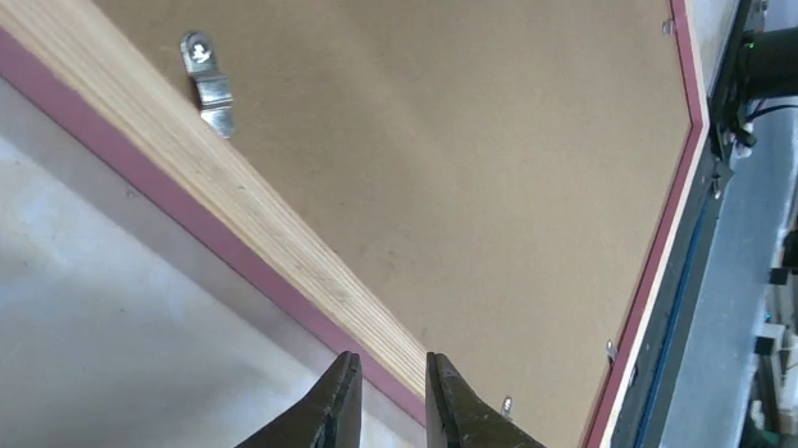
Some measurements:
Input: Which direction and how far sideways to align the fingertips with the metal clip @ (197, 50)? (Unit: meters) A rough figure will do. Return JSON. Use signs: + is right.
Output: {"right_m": -0.05}
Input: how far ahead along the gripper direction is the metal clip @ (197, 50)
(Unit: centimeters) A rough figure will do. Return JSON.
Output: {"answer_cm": 5}
